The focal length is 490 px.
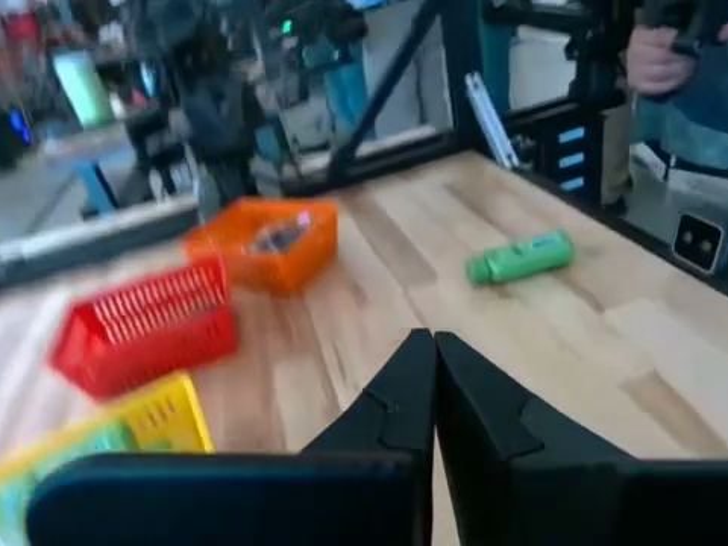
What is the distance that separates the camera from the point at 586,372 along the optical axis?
0.350 m

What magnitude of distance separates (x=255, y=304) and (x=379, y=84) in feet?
1.307

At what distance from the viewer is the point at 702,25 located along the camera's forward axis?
65.8cm

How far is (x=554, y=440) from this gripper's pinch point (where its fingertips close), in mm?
49

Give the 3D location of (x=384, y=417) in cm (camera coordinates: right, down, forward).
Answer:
(0.3, 2.0, 6.7)

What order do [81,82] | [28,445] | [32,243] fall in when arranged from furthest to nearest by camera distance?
1. [81,82]
2. [32,243]
3. [28,445]

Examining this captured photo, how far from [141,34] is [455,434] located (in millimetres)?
566

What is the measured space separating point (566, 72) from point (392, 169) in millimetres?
402

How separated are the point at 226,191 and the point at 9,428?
14.78 inches

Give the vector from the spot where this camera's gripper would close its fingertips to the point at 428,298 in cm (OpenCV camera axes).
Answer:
(4.7, 0.4, 36.5)

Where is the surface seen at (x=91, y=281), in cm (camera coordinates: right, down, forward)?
(-37.0, 1.2, 68.5)

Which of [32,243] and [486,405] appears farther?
[32,243]

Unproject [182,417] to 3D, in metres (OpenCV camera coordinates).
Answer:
(-0.128, 0.102, 0.352)

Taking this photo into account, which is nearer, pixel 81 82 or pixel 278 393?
pixel 278 393

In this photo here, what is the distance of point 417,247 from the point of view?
0.564 metres

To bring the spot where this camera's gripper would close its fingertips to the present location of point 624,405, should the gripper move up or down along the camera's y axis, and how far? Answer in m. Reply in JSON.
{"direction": "down", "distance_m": 0.069}

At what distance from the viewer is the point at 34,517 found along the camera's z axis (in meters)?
0.036

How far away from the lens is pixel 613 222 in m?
0.515

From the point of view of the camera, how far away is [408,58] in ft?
2.385

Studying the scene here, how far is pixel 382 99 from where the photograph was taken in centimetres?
74.0

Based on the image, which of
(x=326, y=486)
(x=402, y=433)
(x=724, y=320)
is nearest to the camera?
(x=326, y=486)

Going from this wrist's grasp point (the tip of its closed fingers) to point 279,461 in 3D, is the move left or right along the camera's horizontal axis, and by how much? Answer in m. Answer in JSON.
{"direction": "left", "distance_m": 0.022}

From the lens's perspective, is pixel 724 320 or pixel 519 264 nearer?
pixel 724 320

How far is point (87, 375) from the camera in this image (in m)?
0.426

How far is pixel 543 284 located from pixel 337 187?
1.348ft

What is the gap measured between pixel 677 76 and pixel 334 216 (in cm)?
56.4

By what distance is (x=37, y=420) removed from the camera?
45.0 cm
